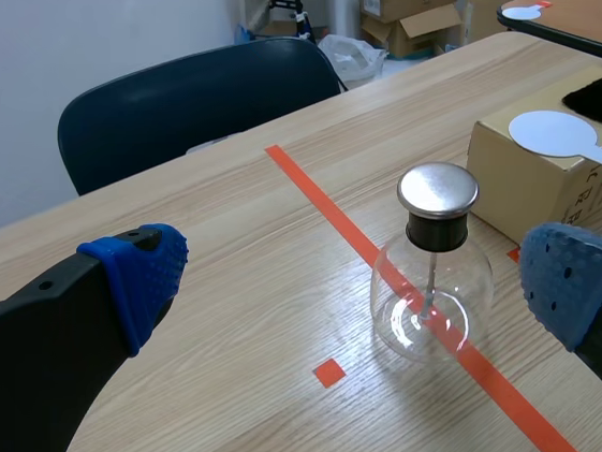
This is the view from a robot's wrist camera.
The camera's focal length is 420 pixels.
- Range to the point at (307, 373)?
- That's 34.5cm.
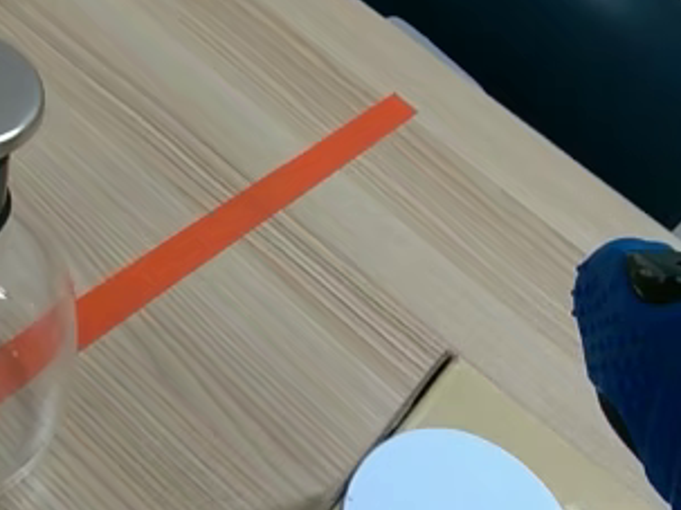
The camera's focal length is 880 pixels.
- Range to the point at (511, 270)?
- That's 46.9cm.
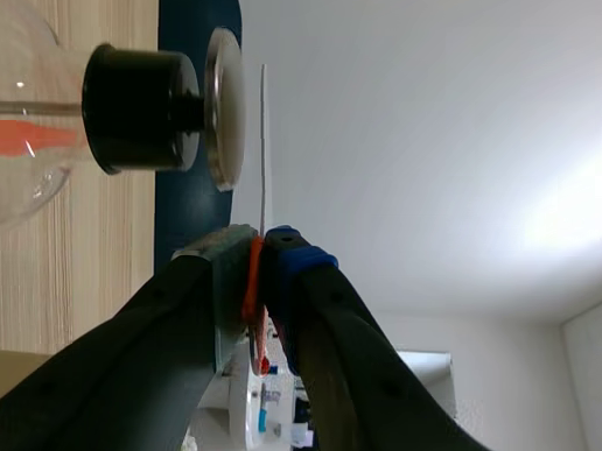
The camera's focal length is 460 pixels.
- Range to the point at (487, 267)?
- That's 200.8cm.
